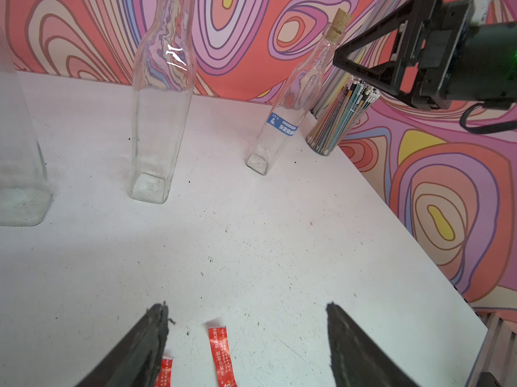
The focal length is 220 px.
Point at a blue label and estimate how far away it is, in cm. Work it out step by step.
Location: (282, 125)
Edge pixels: (268, 117), (294, 132)
Size in pixels = sqrt((294 - 268)**2 + (132 - 117)**2) = 30 px
Physical size ~ 5.1 cm
Distance = focal length * physical size / size in pixels = 220 * 5.1 / 30 = 37.4 cm
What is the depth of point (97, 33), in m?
0.41
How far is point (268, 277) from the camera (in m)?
0.33
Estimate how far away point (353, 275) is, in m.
0.40
